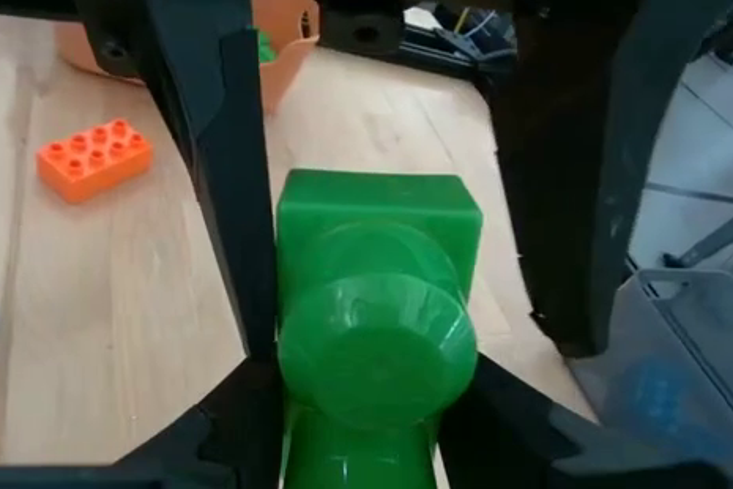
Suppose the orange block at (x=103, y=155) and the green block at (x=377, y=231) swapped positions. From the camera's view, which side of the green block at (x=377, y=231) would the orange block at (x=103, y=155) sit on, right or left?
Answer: Right.
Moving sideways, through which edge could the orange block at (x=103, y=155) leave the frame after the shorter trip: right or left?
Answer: Left.
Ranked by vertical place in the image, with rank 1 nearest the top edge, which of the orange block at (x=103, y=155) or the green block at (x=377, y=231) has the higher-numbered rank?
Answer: The green block.
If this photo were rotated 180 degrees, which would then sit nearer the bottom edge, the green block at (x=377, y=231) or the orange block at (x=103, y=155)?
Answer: The orange block.
